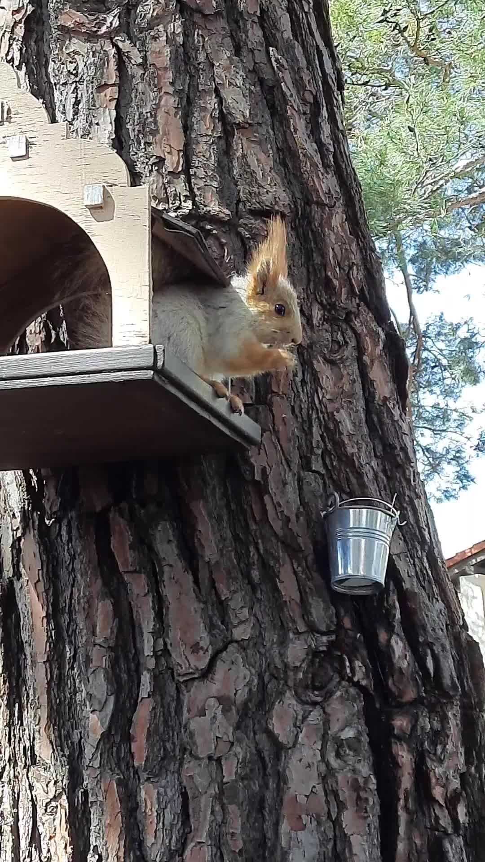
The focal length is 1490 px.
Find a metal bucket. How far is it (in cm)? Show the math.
Position in the image: (359, 543)
Edge pixels: (355, 595), (363, 496)
Size in pixels = sqrt((363 - 355)^2 + (595 - 496)^2) = 99 px
Real size ≈ 7.8 cm
Distance from the camera = focal length * real size / size in pixels = 1490 * 7.8 / 99 = 117.4 cm
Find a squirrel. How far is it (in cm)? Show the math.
Position in the image: (215, 318)
Edge pixels: (70, 334), (297, 310)
Size in pixels = sqrt((297 - 70)^2 + (334 - 310)^2) = 228 px
Real size ≈ 18.2 cm
Distance from the camera = focal length * real size / size in pixels = 1490 * 18.2 / 228 = 118.9 cm
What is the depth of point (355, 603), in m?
1.229
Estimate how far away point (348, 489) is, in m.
1.260
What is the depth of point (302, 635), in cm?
120.0
